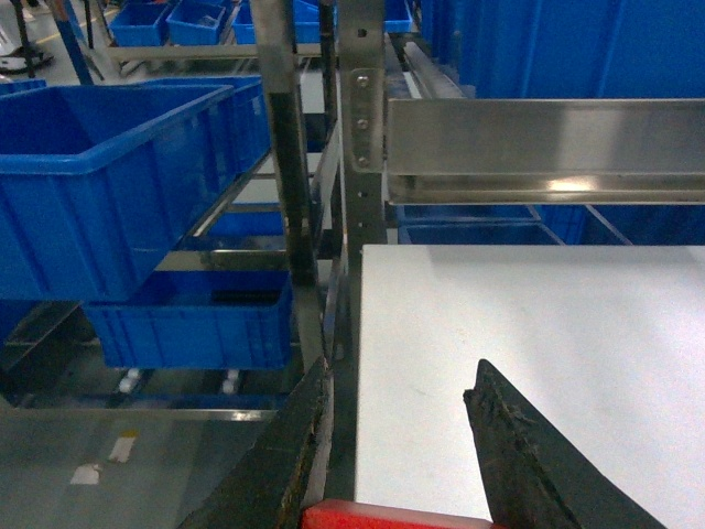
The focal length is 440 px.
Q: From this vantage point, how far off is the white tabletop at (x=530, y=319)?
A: 43.8 centimetres.
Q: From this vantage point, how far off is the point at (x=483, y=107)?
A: 37.2 centimetres.
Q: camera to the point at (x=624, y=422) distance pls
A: 35.1 centimetres.
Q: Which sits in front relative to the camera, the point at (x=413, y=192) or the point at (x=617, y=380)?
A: The point at (x=617, y=380).
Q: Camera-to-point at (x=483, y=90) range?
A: 40.4 centimetres.
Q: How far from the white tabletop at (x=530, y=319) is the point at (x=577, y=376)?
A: 7.2 centimetres.
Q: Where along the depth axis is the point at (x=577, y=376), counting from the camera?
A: 38.5 centimetres.
